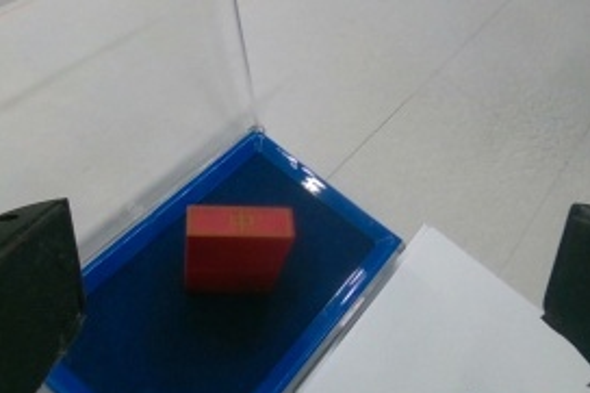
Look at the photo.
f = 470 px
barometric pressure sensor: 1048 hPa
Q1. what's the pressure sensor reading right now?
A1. the pressure sensor reads 1048 hPa.

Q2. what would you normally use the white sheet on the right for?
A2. it looks like paper, which is normally used for writing or printing on.

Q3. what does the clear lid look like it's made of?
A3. see-through plastic

Q4. Does the small red block seen at 241,248 measure less than 15 mm from side to side?
A4. No.

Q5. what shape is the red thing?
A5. a rectangular block

